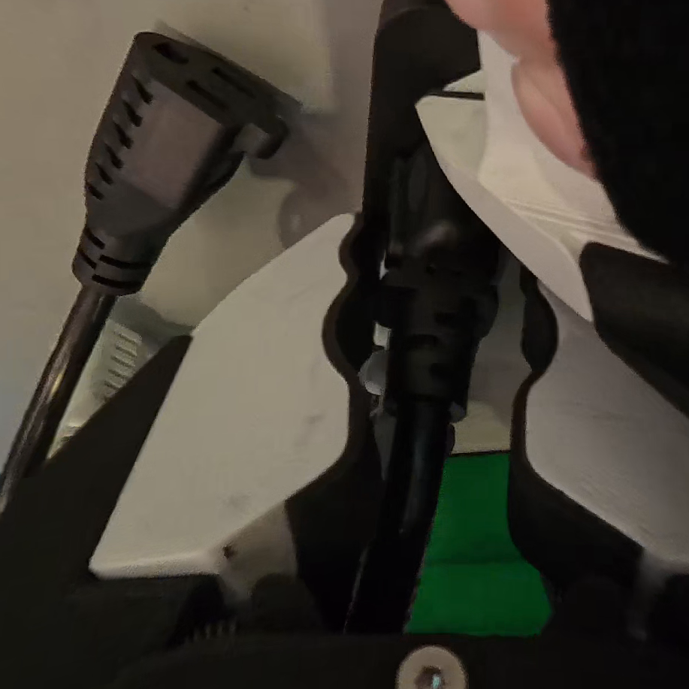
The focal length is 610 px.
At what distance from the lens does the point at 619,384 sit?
0.262ft

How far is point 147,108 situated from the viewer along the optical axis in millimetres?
128

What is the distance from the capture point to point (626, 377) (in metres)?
0.081

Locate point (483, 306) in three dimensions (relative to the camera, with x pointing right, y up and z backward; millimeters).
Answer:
(28, 8, -114)

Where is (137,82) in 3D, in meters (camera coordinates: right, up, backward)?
(-0.041, 0.054, -0.126)

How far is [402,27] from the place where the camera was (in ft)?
0.339

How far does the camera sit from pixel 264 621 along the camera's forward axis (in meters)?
0.064

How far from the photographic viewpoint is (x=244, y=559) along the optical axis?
71 millimetres

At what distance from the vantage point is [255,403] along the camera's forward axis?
0.086m

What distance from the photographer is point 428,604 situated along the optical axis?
0.846 feet

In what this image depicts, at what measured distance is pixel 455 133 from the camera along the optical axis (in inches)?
3.65

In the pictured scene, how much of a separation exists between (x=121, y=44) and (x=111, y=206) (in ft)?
0.126

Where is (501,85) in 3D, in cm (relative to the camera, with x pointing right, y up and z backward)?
(2.0, 3.3, -7.0)
